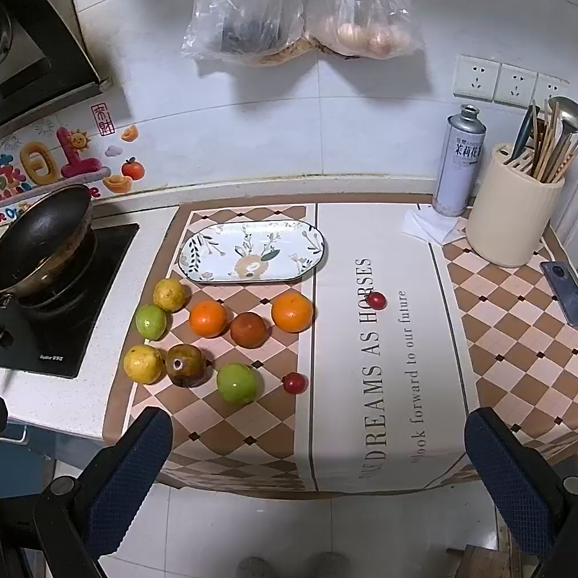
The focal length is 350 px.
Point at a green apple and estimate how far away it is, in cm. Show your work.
Location: (236, 380)
Opposite edges: (237, 363), (237, 404)
Size in the image = 404 - 363 = 41 px
Actual size ≈ 5.8 cm
Distance from the camera = focal length * actual size / size in the image = 350 * 5.8 / 41 = 49.5 cm
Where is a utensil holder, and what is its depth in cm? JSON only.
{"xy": [512, 210], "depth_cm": 53.6}
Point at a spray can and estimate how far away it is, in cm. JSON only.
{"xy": [461, 154], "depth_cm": 59.7}
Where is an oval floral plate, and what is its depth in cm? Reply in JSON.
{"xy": [246, 252], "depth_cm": 66.8}
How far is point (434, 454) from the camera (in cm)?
44.8
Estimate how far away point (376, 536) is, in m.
1.00
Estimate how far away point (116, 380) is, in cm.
51.7
